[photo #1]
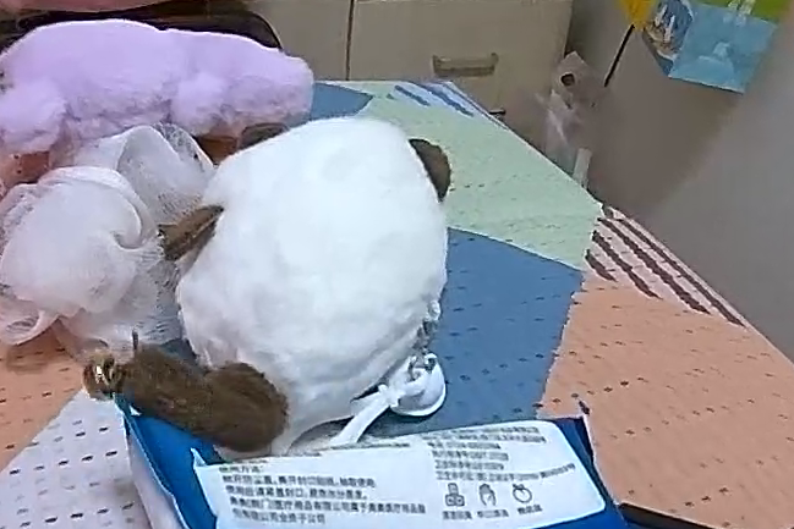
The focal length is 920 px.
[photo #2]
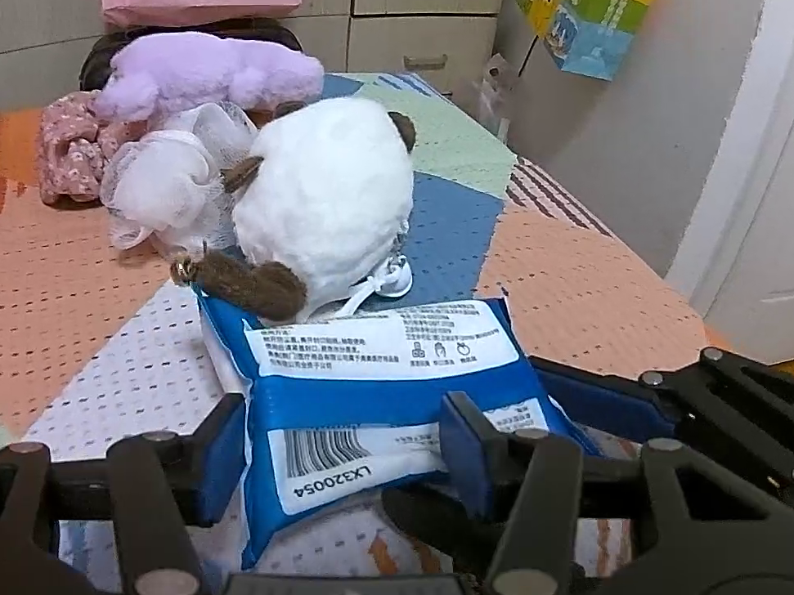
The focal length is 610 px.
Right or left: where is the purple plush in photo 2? left
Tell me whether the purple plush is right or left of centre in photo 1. left
